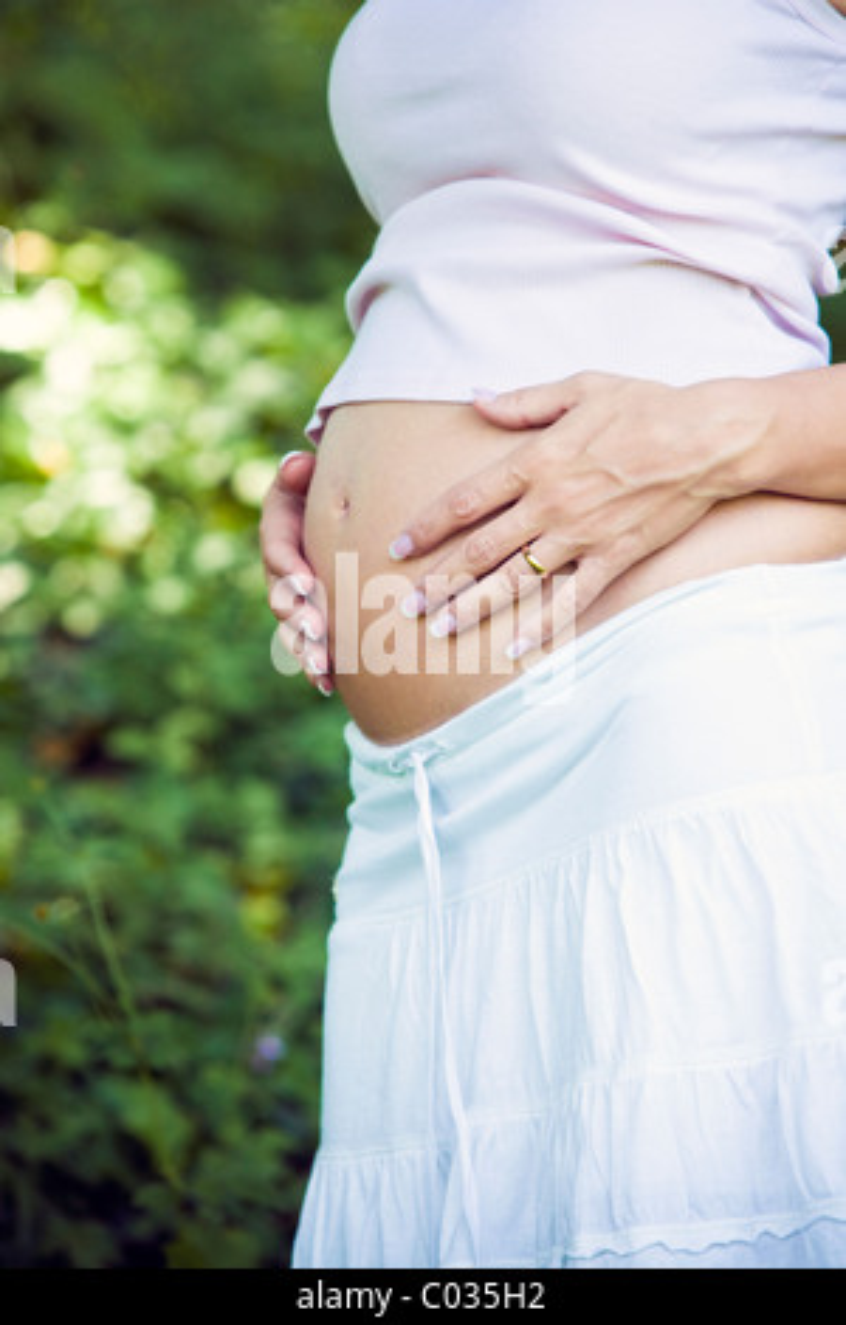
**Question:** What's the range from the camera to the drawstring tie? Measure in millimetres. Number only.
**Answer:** 1089

